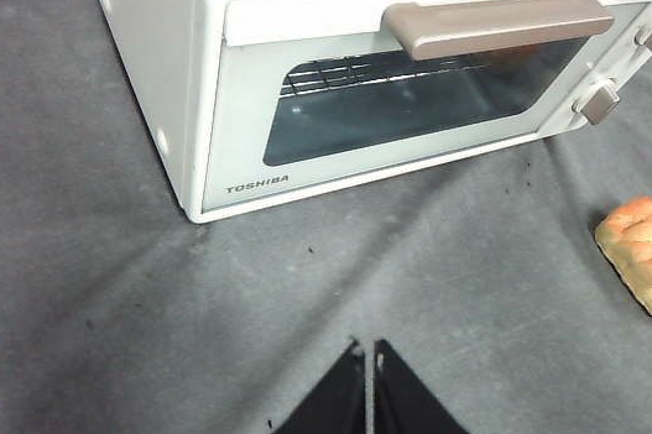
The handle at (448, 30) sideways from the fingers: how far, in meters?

Right 0.035 m.

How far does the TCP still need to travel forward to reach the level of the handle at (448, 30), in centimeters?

15.4 cm.

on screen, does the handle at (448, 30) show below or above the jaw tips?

Above.

